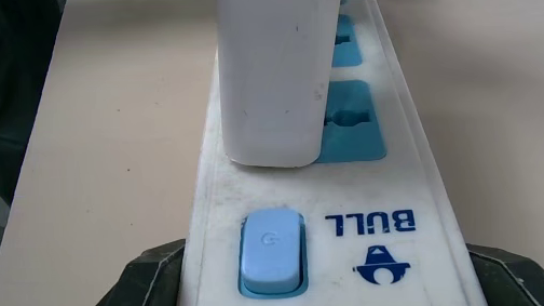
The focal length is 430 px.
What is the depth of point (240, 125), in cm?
9.0
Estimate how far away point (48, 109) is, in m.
0.184
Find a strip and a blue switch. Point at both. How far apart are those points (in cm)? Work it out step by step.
Strip: at (314, 279), depth ≈ 7.9 cm
Blue switch: at (270, 250), depth ≈ 8.0 cm
Offset across the image ≈ 1.0 cm
Depth offset = 8.0 − 7.9 = 0.1 cm
Straight-line distance = √(offset across the image² + depth offset²) = √(1.0² + 0.1²) = 1.0 cm
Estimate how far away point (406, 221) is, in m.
0.086
